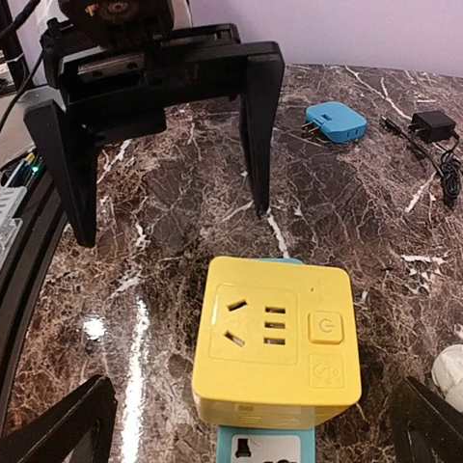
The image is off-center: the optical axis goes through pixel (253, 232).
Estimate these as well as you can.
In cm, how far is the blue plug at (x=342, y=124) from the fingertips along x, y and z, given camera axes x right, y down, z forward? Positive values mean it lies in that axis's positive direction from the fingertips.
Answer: (10.1, -17.3, 25.7)
